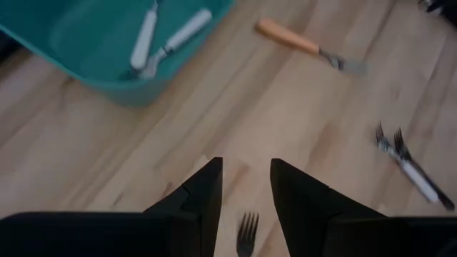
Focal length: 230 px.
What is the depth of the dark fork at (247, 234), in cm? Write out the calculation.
True size: about 2.4 cm
Opposite edges: (237, 233), (255, 236)
Apparent size = sqrt((255 - 237)^2 + (236 - 233)^2) = 18 px
Distance from the camera = focal length * true size / apparent size = 230 * 2.4 / 18 = 30.7 cm
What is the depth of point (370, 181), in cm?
36.3
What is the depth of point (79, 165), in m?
0.27
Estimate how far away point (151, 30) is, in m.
0.31
